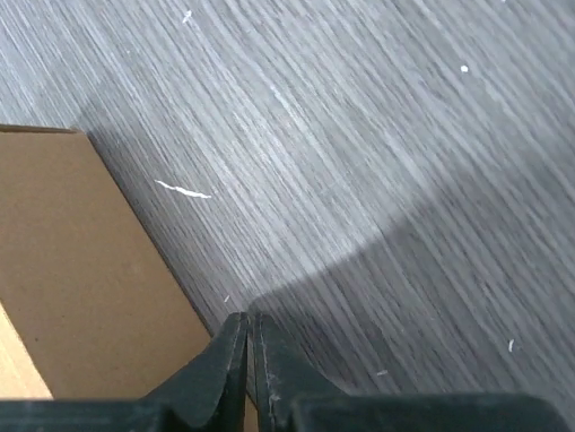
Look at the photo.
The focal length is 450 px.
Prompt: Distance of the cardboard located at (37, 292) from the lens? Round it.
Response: From the lens, the cardboard located at (37, 292) is about 5 inches away.

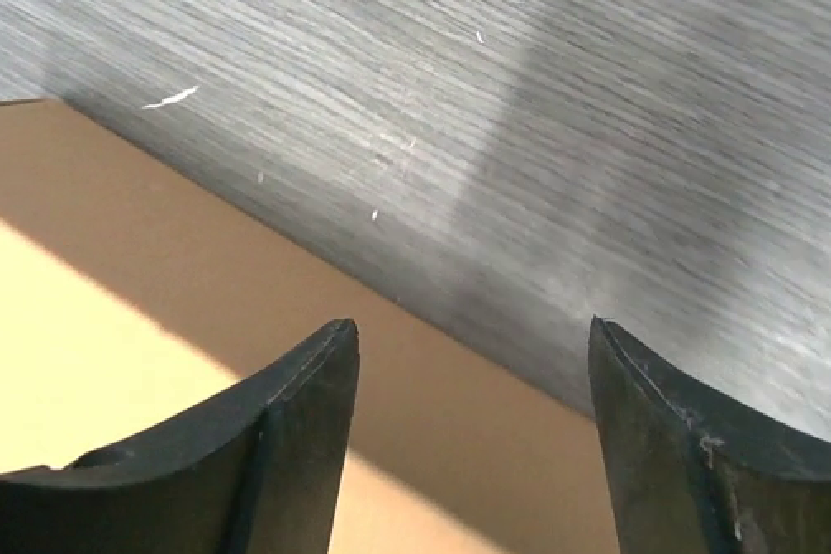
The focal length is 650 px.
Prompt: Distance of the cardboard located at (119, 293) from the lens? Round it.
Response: From the lens, the cardboard located at (119, 293) is about 6 inches away.

